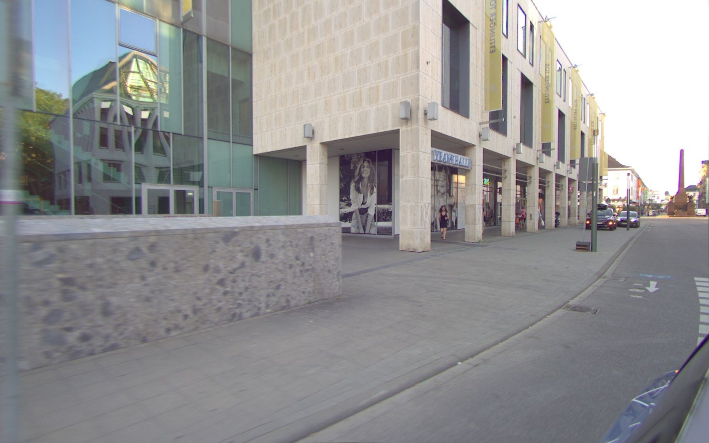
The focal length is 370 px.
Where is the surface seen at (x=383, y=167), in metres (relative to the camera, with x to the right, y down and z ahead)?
(1.62, -2.30, 17.61)

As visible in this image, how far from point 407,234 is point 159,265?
9.67m

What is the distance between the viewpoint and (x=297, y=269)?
584cm

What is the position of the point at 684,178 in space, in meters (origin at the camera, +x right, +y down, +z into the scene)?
(58.47, -6.46, 64.15)

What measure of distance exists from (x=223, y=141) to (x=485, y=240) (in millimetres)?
13117

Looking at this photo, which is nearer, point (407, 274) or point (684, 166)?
point (407, 274)

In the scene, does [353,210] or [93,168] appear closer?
[353,210]

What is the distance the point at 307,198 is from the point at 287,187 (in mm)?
4871

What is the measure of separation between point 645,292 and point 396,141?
10.7 m

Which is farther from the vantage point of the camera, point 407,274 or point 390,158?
point 390,158

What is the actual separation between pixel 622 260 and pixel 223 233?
12081 millimetres

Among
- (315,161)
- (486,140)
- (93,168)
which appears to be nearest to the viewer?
(315,161)

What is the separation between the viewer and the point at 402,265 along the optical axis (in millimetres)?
9625

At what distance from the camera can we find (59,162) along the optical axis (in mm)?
44665

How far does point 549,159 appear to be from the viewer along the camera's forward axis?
1026 inches

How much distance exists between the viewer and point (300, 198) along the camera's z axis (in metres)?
21.4

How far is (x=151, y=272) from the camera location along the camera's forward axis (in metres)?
4.19

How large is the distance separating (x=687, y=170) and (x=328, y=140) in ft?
252

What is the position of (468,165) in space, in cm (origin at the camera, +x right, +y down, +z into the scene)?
(512, -217, 1584)

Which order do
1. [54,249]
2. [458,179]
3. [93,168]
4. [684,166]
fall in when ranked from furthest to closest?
[684,166], [93,168], [458,179], [54,249]

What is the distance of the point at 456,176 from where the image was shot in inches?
876

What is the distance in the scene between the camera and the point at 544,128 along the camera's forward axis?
23.9 metres

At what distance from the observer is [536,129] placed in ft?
77.2
